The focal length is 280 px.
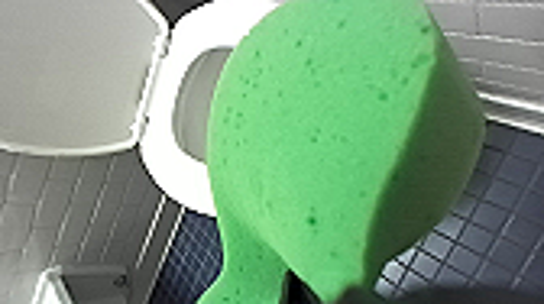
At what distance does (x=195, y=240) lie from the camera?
3.715 ft

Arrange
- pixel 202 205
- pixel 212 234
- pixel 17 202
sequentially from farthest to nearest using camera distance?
pixel 212 234, pixel 17 202, pixel 202 205

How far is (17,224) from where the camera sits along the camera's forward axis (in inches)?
30.87

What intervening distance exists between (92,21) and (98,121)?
18.0cm

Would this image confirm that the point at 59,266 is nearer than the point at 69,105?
No

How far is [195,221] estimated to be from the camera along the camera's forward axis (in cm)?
115.3

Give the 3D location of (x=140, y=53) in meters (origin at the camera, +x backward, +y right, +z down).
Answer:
(-0.554, -0.243, -0.200)

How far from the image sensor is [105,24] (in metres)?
0.511

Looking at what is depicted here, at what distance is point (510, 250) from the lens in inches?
21.28

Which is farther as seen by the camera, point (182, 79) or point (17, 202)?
point (17, 202)

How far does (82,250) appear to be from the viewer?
3.110 feet

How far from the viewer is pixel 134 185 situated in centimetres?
100.2

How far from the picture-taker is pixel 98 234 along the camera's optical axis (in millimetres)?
972

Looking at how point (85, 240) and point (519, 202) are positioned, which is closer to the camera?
point (519, 202)

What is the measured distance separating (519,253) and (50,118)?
900 mm

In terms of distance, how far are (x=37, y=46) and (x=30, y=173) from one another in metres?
0.444

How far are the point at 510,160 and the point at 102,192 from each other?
1093mm

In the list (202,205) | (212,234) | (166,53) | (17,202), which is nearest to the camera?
(202,205)

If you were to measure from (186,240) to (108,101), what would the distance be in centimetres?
76.9

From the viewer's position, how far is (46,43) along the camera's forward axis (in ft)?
1.569

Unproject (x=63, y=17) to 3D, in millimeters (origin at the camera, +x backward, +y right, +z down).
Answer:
(-478, -343, -234)

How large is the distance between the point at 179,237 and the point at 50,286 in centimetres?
45.7

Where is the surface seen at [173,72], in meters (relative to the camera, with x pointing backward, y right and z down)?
(-0.530, -0.171, -0.154)
